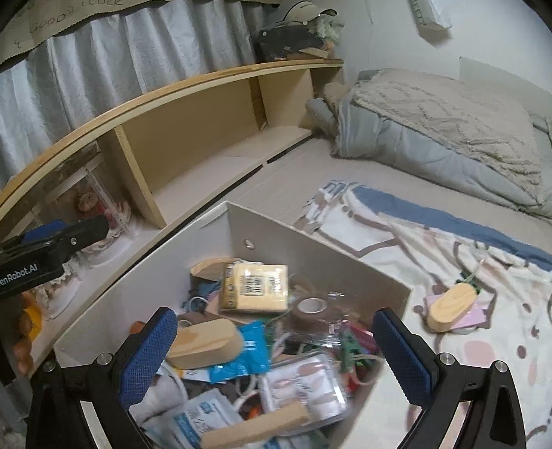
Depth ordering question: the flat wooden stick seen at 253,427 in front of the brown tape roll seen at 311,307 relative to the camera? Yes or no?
yes

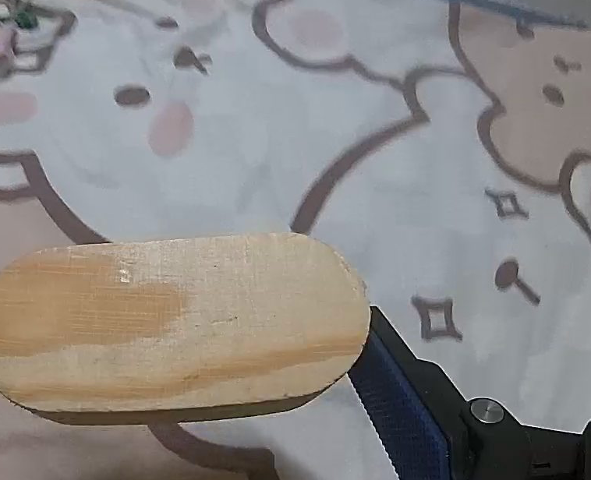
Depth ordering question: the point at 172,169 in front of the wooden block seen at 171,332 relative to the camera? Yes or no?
no

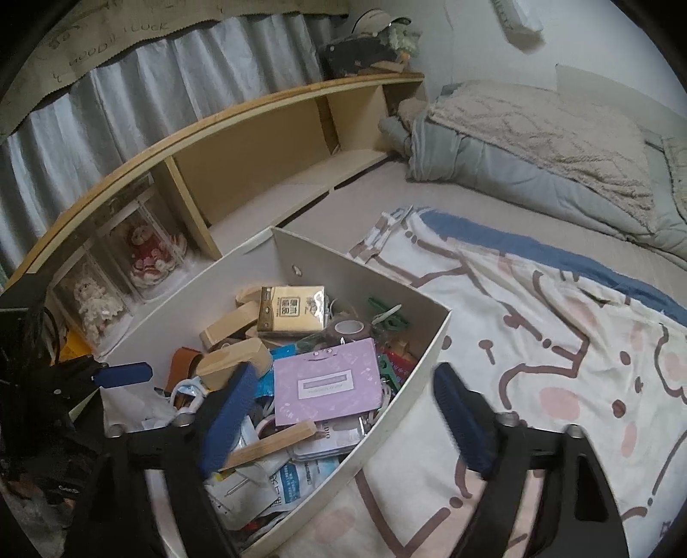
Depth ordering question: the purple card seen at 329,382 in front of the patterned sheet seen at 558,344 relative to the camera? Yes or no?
yes

